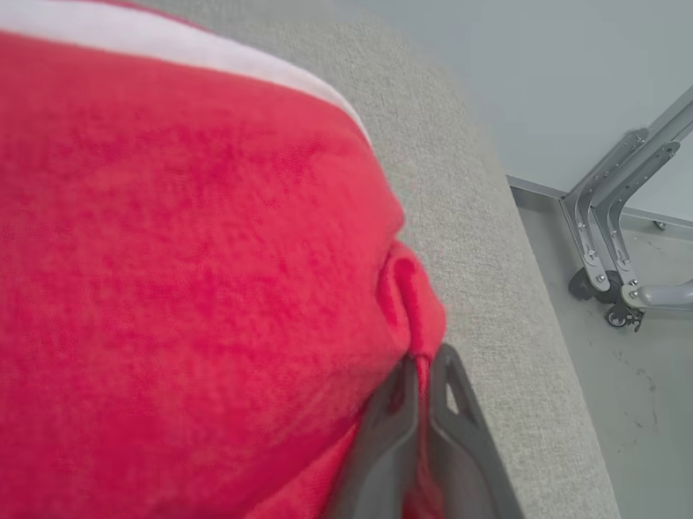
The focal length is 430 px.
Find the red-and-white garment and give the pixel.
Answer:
[116, 273]

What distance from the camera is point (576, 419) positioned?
5.96 inches

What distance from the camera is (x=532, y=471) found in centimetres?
13.0

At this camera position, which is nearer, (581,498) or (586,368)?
(581,498)

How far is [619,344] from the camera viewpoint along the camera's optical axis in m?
0.703

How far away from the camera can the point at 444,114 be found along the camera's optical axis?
0.798ft

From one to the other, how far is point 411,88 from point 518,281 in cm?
12.4

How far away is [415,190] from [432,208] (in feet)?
0.036

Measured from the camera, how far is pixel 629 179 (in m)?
0.728

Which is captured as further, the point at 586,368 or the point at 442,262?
the point at 586,368

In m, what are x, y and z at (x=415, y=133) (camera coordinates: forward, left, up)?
(0.220, -0.034, 0.062)

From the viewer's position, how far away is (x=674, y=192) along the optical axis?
762 millimetres

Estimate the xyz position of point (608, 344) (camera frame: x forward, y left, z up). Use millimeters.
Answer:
(695, -461, -146)

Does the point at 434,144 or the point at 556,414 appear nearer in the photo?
the point at 556,414

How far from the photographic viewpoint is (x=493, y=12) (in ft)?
1.769

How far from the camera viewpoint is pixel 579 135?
679 millimetres

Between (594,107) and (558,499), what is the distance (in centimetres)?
67.0

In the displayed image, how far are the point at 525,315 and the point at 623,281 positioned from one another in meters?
0.660
